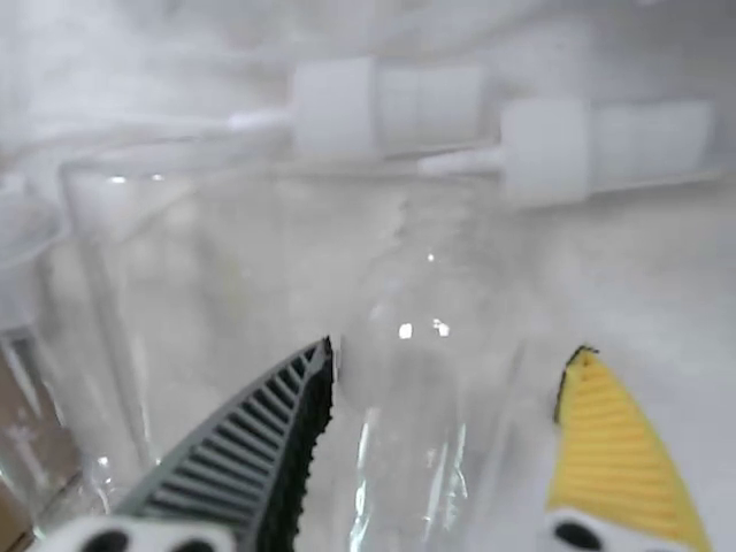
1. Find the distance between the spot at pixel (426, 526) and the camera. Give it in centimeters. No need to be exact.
17 centimeters
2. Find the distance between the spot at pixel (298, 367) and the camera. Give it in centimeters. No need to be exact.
12 centimeters
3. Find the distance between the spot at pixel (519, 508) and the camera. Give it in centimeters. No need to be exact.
16 centimeters
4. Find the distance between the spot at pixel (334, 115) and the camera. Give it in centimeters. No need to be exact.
12 centimeters
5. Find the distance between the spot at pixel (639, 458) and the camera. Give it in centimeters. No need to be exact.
9 centimeters
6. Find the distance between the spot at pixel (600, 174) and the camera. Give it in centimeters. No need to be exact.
11 centimeters
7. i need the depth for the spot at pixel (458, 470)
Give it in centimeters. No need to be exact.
16 centimeters
